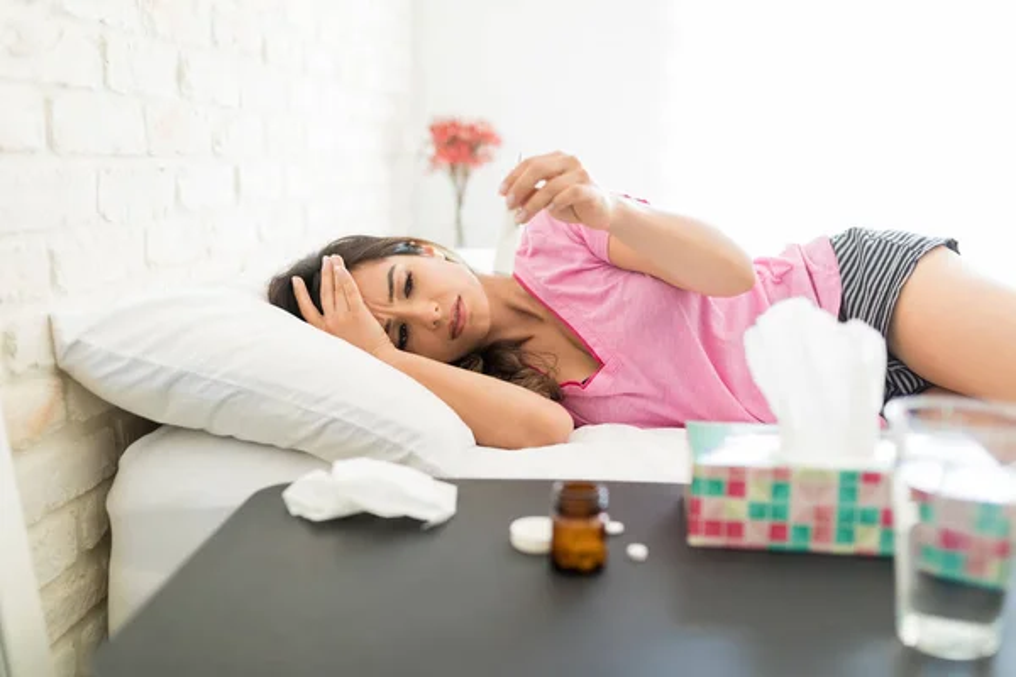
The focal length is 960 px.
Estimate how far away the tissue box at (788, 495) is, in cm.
74.8
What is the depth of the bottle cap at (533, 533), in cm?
75.5
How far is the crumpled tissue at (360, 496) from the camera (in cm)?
82.1
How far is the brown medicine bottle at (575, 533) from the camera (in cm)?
71.1
